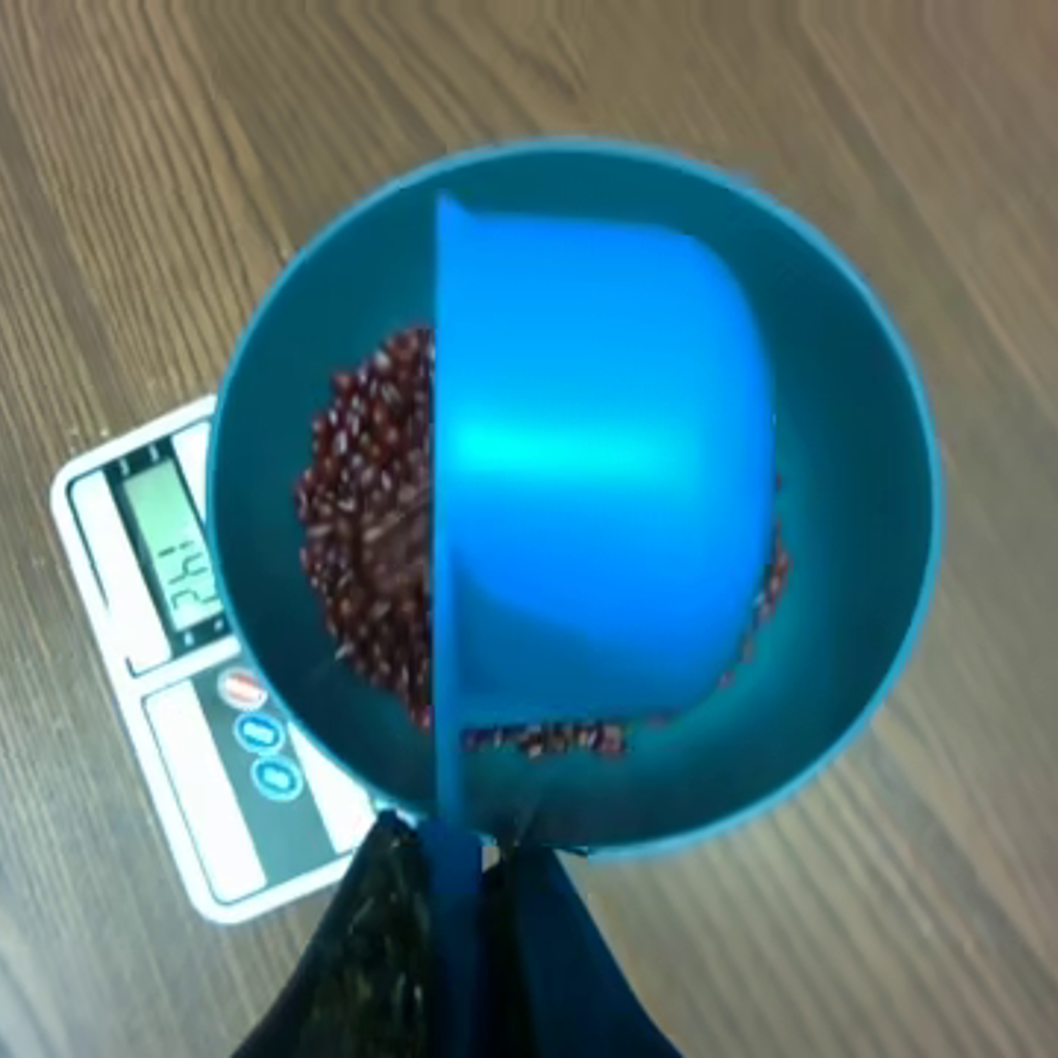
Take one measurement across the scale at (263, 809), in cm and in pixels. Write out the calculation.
Real span ≈ 15.3 cm
Opposite edges: (118, 438), (298, 894)
Span in pixels = sqrt((298 - 118)^2 + (894 - 438)^2) = 490 px
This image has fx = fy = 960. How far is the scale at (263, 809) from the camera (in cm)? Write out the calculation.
Distance = focal length * real span / span in pixels = 960 * 15.3 / 490 = 30.0 cm
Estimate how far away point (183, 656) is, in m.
0.29
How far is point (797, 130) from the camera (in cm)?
35.0
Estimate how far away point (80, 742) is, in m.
0.30
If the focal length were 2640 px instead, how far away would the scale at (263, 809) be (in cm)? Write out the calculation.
Distance = focal length * real span / span in pixels = 2640 * 15.3 / 490 = 82.4 cm
